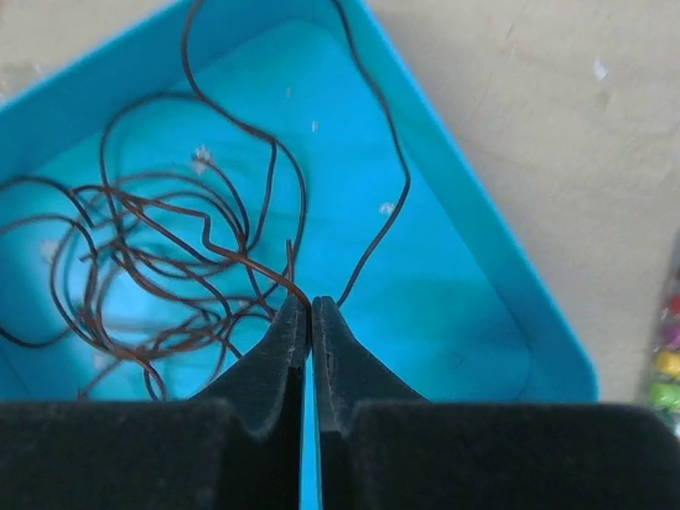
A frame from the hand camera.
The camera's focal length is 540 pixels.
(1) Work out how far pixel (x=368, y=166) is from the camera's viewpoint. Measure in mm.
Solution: It's about 222 mm away.
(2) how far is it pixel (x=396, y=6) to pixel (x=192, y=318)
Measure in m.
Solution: Just about 0.156 m.
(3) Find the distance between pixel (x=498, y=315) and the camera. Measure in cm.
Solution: 22.3 cm.
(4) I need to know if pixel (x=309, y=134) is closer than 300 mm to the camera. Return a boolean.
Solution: true
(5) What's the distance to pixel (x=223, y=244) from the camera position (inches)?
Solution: 8.6 in, roughly.
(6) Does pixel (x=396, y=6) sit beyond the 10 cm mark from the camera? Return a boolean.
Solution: true
